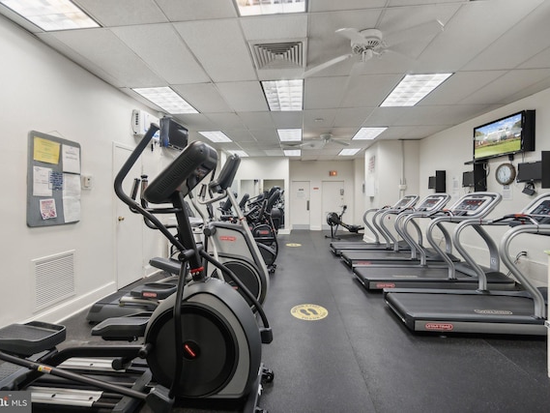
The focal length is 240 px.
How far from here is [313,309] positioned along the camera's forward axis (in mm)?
2835

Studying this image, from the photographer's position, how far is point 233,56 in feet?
8.66

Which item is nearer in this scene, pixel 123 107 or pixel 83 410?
pixel 83 410

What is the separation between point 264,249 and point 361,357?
238 centimetres

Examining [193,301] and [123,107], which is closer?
[193,301]

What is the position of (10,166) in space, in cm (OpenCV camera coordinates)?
(-232, -35, 211)

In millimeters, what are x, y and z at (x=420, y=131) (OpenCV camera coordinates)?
(3373, -1744, 5621)

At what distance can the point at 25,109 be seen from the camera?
7.33ft

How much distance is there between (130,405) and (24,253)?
6.09ft

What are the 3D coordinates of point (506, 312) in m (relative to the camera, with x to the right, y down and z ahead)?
(2.24, 1.03, 2.35)

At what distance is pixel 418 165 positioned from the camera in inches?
258

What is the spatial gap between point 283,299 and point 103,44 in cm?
344

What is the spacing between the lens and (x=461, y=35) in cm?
233

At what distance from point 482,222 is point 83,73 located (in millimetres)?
4916

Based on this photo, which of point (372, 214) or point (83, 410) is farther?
point (372, 214)

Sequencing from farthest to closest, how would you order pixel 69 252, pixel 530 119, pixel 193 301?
1. pixel 530 119
2. pixel 69 252
3. pixel 193 301

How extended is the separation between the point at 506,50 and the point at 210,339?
12.7 ft

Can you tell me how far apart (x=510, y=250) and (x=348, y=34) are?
4.04 m

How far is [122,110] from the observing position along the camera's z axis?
3.50 meters

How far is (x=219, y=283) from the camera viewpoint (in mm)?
1383

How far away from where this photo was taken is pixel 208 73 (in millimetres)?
2969

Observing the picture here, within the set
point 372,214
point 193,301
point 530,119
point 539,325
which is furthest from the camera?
point 372,214

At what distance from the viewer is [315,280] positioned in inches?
153
